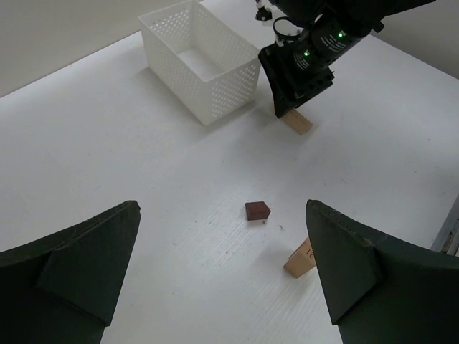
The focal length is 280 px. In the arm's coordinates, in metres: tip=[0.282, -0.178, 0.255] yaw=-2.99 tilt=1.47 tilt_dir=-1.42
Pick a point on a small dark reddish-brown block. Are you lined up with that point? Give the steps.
Small dark reddish-brown block: at (257, 211)
Where the gripper would land, going straight down: (215, 294)
Gap right in the image ≈ 0.056 m
Gap up in the image ≈ 0.108 m
Image right, in the arm's axes = (cos(yaw), sin(yaw)) = (cos(-2.99), sin(-2.99)) = (-0.989, -0.151)
Image up, in the arm's axes = (-sin(yaw), cos(yaw)) = (0.151, -0.989)
Move = gap right × image right + gap up × image up = 0.056 × (-0.989, -0.151) + 0.108 × (0.151, -0.989) = (-0.039, -0.115) m
Target = tip + move = (0.282, -0.178) + (-0.039, -0.115) = (0.243, -0.293) m
Length of the move = √((-0.039)² + (-0.115)²) = 0.121 m
Lined up (within 0.02 m)? 0.121 ≥ 0.02, so no
